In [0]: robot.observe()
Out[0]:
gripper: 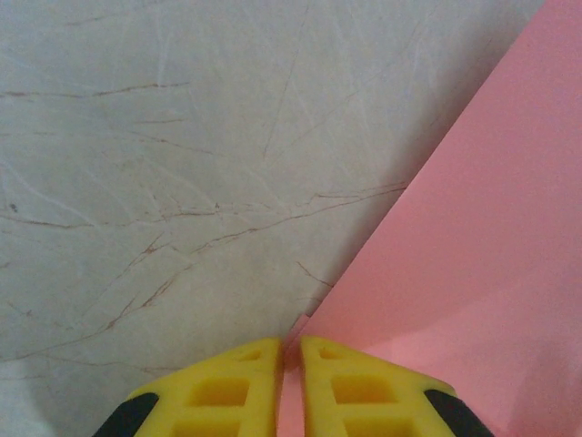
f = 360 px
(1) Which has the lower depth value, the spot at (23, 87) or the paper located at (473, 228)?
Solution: the spot at (23, 87)
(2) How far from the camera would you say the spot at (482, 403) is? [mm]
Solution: roughly 114 millimetres
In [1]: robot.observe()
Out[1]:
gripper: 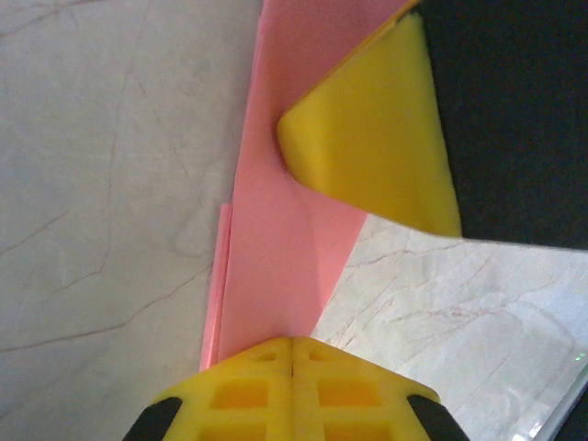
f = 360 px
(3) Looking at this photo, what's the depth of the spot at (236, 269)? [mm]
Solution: roughly 81 millimetres
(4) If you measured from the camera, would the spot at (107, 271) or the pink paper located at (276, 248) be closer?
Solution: the spot at (107, 271)
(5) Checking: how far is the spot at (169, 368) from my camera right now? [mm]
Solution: roughly 77 millimetres
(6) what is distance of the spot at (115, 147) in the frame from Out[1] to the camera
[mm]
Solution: roughly 64 millimetres
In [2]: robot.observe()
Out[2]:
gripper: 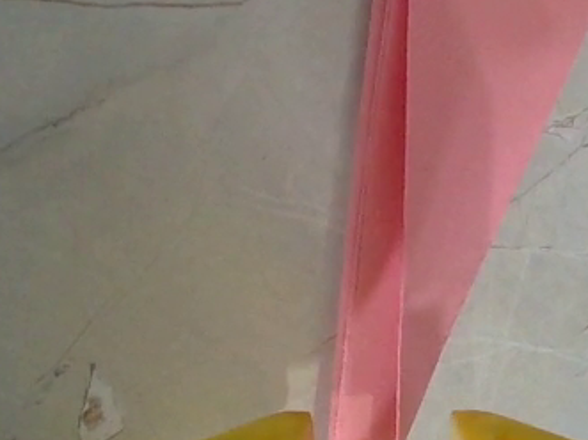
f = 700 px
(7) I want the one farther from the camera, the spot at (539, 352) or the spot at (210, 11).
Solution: the spot at (539, 352)
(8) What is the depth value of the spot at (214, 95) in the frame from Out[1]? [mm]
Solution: roughly 72 millimetres
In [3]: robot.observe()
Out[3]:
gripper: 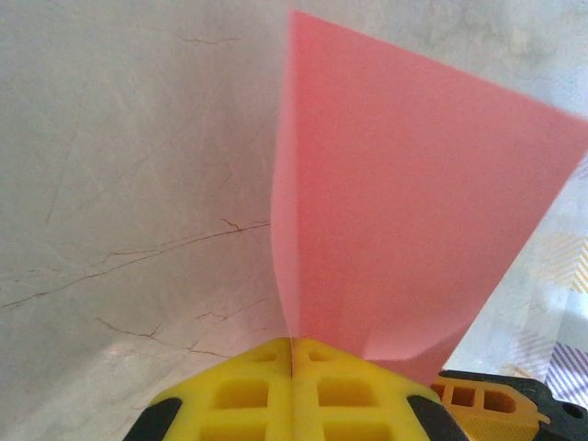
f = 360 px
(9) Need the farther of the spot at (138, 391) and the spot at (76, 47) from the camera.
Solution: the spot at (138, 391)
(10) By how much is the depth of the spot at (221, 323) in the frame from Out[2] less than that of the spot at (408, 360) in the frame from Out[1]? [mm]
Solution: 34 millimetres
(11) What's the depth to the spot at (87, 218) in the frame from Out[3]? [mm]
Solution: roughly 84 millimetres
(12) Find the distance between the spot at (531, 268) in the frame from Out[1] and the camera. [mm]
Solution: roughly 182 millimetres
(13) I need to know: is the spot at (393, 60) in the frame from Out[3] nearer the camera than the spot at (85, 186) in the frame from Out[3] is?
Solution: nope
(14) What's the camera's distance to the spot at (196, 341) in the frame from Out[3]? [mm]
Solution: roughly 112 millimetres
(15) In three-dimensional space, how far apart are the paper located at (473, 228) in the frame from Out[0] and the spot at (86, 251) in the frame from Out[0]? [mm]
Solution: roughly 99 millimetres
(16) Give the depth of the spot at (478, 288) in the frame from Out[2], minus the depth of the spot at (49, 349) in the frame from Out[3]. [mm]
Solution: 27 millimetres
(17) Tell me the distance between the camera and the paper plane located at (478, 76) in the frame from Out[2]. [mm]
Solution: roughly 98 millimetres
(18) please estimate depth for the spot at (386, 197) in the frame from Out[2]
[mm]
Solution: roughly 99 millimetres
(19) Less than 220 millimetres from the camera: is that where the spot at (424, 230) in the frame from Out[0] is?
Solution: yep
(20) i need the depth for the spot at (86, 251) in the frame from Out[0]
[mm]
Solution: roughly 71 millimetres
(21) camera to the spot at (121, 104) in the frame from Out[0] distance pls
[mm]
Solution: roughly 66 millimetres
